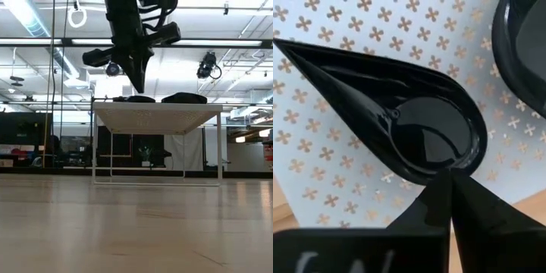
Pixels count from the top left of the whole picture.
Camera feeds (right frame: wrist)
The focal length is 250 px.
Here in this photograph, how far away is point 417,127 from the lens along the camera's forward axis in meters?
0.121

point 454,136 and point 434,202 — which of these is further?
point 454,136

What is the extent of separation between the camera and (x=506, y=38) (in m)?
0.107

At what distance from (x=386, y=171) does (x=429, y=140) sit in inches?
1.21

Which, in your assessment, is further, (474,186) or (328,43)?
(328,43)

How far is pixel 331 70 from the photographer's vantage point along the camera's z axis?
0.108 meters

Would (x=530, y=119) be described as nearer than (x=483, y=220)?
No

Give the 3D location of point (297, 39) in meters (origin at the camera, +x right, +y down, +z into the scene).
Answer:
(-0.055, -0.048, 0.127)

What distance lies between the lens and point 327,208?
0.135m

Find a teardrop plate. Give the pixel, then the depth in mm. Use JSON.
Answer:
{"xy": [390, 107], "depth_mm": 118}

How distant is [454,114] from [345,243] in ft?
0.321

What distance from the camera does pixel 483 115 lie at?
13.8cm

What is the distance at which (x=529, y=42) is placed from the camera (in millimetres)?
107

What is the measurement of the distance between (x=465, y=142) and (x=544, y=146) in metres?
0.055

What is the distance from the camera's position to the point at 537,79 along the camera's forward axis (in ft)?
0.360

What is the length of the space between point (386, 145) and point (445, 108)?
35mm

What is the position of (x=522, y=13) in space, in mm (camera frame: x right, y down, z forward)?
(51, -55, 106)

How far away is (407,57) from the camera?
0.132 m
